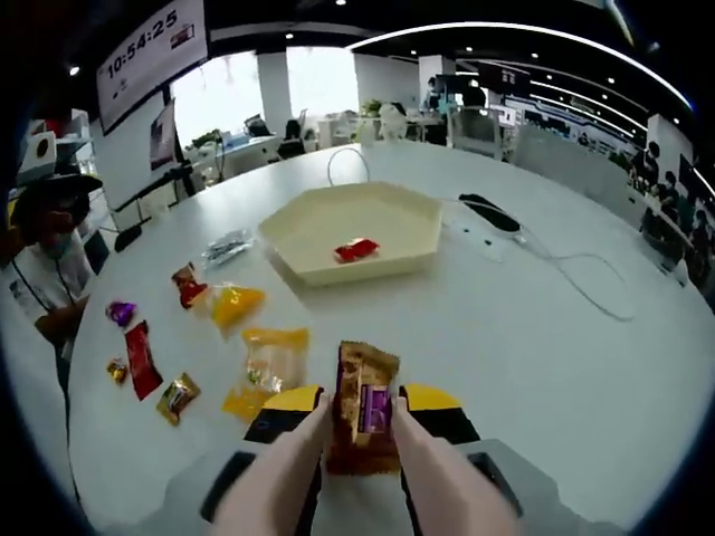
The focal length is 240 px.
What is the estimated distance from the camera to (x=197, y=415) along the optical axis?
116mm

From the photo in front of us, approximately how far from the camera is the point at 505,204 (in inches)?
13.72

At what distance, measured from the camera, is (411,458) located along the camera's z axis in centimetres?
6.2

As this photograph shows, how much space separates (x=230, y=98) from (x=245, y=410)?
5079 millimetres

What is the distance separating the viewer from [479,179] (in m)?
0.456

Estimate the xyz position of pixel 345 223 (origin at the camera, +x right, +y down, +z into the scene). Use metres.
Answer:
(-0.021, -0.068, 0.295)

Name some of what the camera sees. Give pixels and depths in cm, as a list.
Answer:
- brown snack packet [363, 407]: 10.8 cm
- hexagonal tray [352, 229]: 28.2 cm

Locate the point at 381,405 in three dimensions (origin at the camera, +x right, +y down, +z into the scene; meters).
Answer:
(0.010, 0.066, 0.108)

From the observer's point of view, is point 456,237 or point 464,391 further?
point 456,237

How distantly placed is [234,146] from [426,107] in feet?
11.179

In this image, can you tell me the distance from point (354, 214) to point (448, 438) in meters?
0.288

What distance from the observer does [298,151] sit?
204.1 cm

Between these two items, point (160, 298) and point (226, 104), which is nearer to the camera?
point (160, 298)

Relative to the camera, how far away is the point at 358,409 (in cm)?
10.8

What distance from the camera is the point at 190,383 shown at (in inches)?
5.24

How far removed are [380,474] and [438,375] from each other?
7.4cm

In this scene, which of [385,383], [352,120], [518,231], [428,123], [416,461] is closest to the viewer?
[416,461]

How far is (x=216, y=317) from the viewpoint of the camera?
0.557ft
